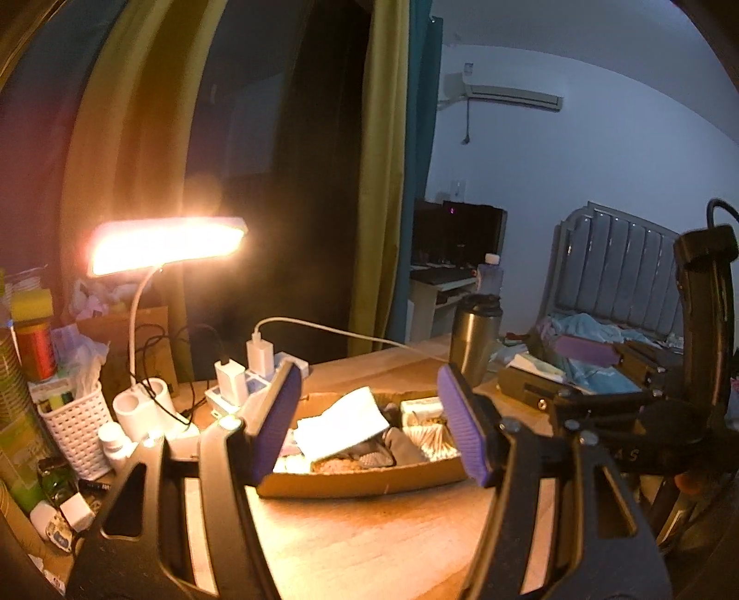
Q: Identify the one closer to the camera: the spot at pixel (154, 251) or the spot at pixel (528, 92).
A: spot at pixel (154, 251)
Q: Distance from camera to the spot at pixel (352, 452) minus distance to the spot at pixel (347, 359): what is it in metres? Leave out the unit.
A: -0.283
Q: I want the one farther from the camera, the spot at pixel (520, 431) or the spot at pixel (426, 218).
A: spot at pixel (426, 218)
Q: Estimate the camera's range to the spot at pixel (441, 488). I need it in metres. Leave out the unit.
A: 0.282
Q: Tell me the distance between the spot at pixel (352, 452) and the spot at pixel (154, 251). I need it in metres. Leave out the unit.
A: 0.286
